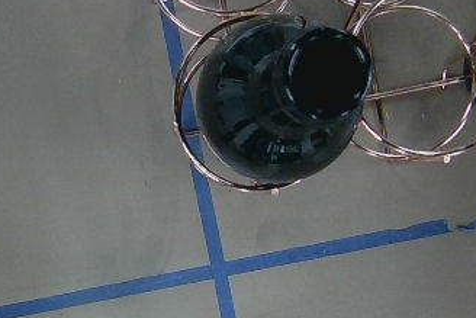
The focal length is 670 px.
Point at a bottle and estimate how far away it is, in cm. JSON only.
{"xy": [286, 82], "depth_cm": 19.2}
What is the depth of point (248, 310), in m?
0.455
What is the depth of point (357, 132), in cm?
44.1
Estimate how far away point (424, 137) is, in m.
0.438
